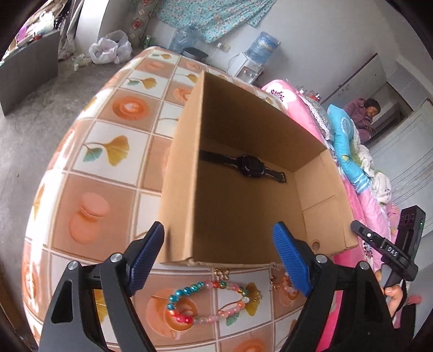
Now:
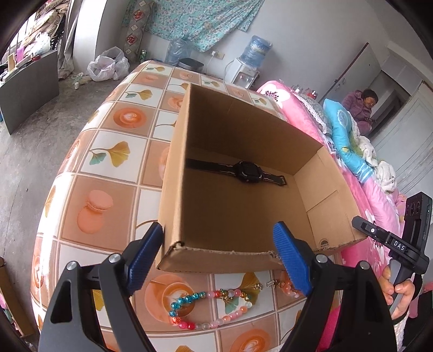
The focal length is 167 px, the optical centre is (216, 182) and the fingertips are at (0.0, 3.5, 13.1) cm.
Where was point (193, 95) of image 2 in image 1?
[207, 84]
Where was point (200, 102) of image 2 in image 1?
[214, 91]
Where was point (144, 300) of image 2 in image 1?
[145, 314]
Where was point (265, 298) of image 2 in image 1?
[263, 309]
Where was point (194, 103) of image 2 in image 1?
[208, 92]
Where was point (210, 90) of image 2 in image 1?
[224, 80]
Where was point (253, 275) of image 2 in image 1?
[254, 286]
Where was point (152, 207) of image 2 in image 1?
[152, 215]
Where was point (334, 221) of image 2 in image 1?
[329, 225]
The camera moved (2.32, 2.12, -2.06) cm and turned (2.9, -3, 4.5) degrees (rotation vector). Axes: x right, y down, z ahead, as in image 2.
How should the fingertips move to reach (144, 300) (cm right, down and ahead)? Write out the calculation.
Same point in image 1: (145, 314)
Lens distortion: too large to triangulate
Estimated depth ≈ 14.0 cm
Right of the camera ≈ -8.1 cm
Down from the camera ≈ 13.3 cm
Offset = (right, down, depth) − fingertips = (-8.1, 13.3, 14.0) − (0.0, 3.5, 13.1) = (-8.1, 9.8, 0.9) cm
If I closed now, would that point be between the fingertips? no
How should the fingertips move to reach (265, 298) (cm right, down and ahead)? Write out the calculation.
Same point in image 1: (263, 309)
Lens distortion: too large to triangulate
Estimated depth ≈ 19.6 cm
Right of the camera ≈ 7.3 cm
Down from the camera ≈ 17.2 cm
Offset = (right, down, depth) − fingertips = (7.3, 17.2, 19.6) − (0.0, 3.5, 13.1) = (7.3, 13.7, 6.5) cm
If I closed now, would that point be between the fingertips? no
